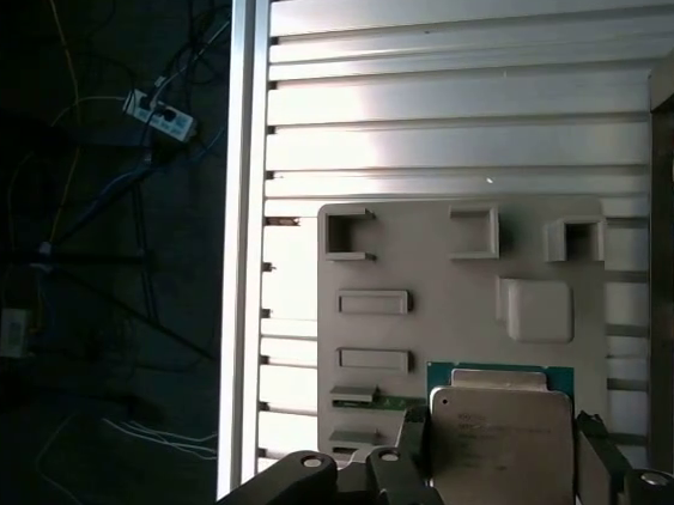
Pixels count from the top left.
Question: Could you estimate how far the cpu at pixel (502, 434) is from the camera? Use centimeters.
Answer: around 14.3 cm

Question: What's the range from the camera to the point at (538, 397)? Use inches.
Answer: around 5.7 in

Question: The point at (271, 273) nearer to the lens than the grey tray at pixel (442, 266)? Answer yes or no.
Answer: no

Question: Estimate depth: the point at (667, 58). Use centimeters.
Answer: around 25.1 cm

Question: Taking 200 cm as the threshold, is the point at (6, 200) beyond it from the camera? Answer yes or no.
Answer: no

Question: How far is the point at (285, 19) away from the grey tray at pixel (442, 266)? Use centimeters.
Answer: around 20.4 cm

